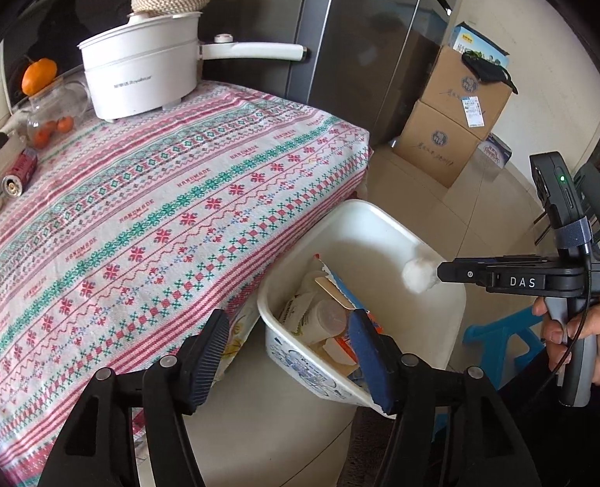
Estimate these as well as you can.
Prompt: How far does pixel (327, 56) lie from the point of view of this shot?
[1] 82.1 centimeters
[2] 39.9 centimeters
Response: [2]

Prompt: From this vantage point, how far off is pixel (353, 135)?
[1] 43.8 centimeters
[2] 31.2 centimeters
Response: [2]

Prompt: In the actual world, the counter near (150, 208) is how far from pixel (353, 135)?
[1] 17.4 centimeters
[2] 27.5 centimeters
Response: [2]

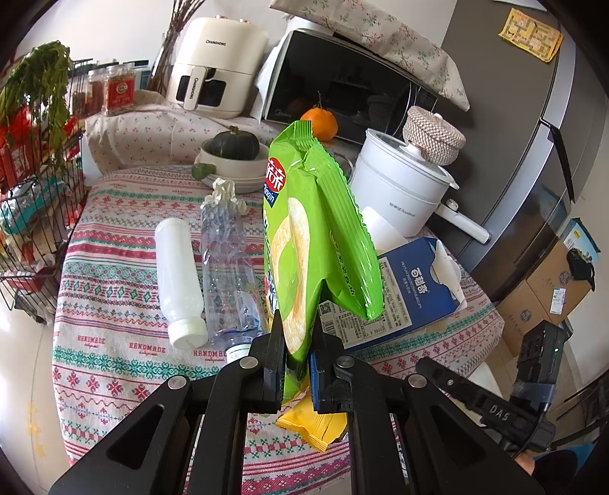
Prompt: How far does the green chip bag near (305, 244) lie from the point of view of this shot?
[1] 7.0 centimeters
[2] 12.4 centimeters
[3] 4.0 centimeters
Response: [1]

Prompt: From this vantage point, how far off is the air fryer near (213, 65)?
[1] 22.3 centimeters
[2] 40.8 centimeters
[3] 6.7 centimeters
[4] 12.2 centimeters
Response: [2]

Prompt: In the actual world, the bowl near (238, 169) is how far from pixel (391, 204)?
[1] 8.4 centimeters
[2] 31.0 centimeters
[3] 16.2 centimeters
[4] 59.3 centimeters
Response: [2]

